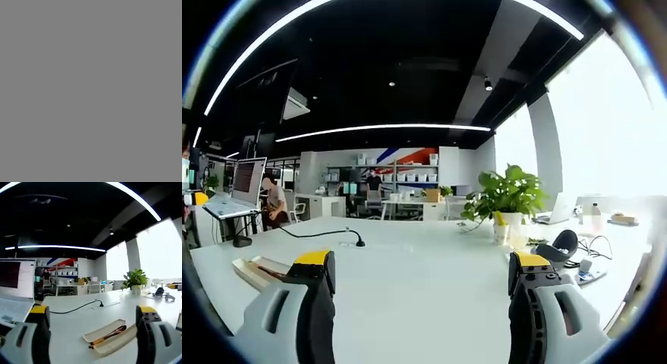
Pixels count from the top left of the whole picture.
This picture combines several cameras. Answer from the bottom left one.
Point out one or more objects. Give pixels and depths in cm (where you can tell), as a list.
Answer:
- white counter (68,333): 26.1 cm
- brown-handled utensil (107,336): 23.7 cm
- open laptop (9,286)
- black cable (73,310)
- potted plant (135,281): 96.3 cm

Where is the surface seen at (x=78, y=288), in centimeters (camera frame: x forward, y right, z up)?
(282.6, -44.7, -55.5)

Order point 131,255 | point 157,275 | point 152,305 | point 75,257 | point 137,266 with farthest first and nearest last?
point 75,257 > point 131,255 > point 137,266 > point 157,275 > point 152,305

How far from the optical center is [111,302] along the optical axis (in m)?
0.723

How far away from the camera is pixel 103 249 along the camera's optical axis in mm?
4261

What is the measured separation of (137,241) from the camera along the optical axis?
2.451 m

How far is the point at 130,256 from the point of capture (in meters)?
2.786

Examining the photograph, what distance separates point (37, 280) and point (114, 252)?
12.648 ft

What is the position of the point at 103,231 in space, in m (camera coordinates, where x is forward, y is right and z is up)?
(2.625, 0.445, 1.512)

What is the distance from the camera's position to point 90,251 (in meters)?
5.020

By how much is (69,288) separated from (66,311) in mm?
3460

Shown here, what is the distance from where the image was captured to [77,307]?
64.0 cm

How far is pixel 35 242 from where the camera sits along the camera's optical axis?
2.972 meters

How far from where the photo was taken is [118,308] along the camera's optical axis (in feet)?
1.857

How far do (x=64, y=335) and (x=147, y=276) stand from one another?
2745 mm

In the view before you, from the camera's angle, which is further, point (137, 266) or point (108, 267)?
point (108, 267)

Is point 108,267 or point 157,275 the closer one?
point 157,275

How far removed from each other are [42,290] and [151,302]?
13.758ft
